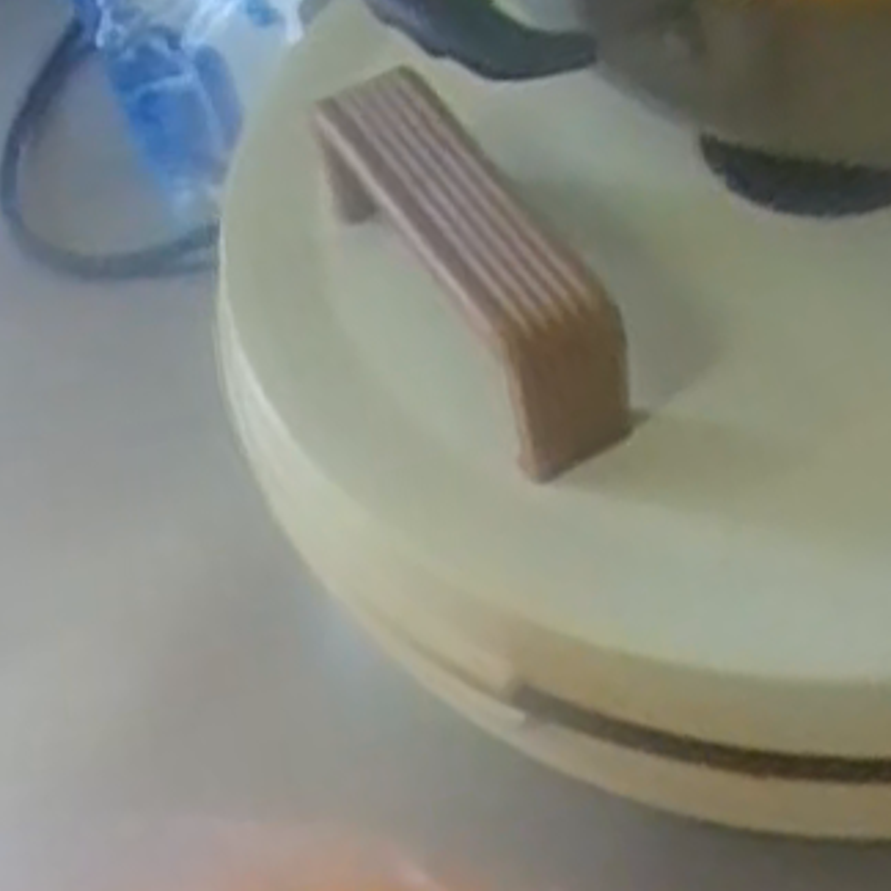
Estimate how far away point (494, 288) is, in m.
0.408
